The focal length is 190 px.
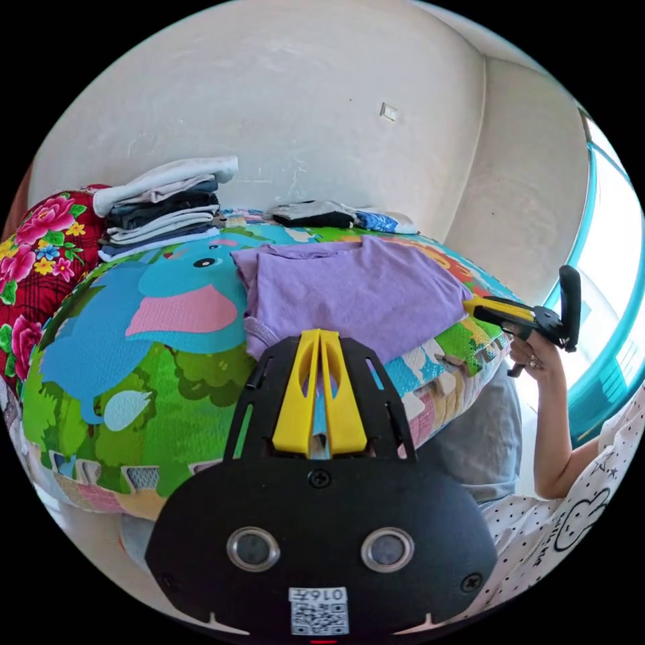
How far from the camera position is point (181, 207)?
0.415 metres

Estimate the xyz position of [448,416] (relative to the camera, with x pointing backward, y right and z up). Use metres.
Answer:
(-0.262, 0.210, -0.147)

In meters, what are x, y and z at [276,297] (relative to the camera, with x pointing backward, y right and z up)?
(-0.236, -0.063, 0.042)

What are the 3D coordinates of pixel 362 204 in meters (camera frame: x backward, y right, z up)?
(-1.111, 0.252, 0.849)

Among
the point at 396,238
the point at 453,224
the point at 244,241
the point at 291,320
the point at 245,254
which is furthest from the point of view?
the point at 453,224

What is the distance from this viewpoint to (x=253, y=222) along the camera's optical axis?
705 millimetres

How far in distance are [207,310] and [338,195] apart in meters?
1.128

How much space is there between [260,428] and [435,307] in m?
0.308

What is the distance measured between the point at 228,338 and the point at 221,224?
511mm

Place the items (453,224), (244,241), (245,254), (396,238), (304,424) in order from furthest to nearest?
(453,224)
(396,238)
(244,241)
(245,254)
(304,424)

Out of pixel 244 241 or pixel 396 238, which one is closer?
pixel 244 241

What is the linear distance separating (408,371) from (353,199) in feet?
4.043

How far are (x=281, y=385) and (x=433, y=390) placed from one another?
24.7cm

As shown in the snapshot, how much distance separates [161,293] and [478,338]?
63.9 centimetres

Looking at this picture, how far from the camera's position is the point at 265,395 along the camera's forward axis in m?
0.077

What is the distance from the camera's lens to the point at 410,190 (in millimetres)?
1142

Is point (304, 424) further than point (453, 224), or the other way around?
point (453, 224)

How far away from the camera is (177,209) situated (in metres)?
0.408

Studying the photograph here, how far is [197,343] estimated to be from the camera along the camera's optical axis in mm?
218

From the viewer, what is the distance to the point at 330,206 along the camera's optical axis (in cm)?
77.2

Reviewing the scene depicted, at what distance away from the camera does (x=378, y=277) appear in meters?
0.323

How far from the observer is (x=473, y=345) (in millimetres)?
300

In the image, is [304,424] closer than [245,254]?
Yes
